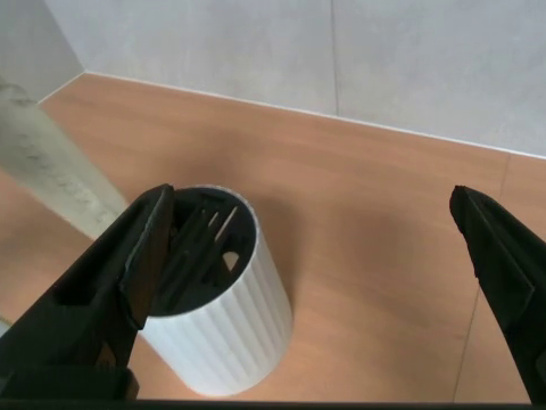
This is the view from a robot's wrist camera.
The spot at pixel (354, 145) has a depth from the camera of 66.3 cm.
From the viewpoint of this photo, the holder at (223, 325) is 31.2 cm away.
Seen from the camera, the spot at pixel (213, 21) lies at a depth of 70.4 cm.
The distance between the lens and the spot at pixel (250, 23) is 66.4 cm.
